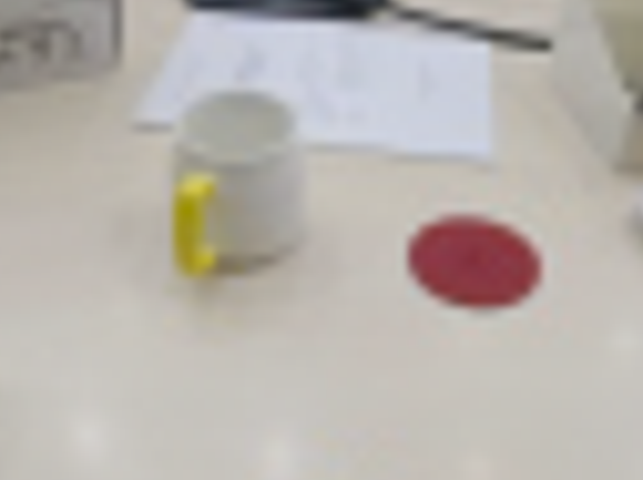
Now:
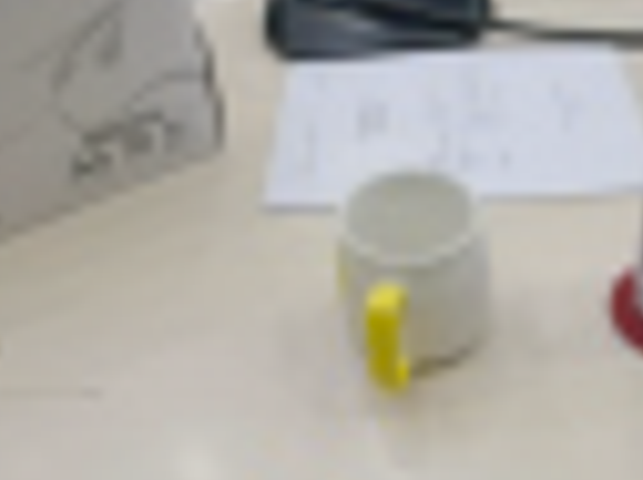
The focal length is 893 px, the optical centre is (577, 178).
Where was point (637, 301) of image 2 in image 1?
[437, 247]
